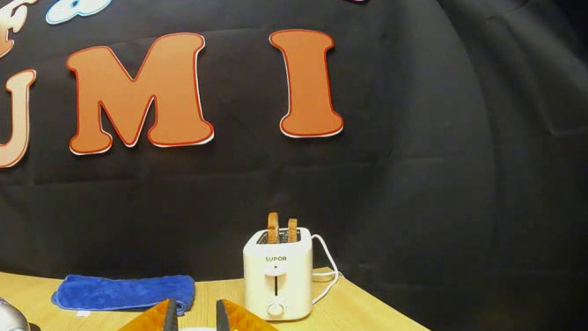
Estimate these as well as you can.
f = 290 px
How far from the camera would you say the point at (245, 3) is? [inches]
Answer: 23.9 in
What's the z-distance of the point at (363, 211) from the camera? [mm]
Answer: 688 mm
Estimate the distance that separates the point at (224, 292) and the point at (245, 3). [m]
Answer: 0.806 m
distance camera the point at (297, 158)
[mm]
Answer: 646 mm
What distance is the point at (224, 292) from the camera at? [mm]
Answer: 570 mm
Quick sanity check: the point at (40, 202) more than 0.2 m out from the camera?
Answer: yes
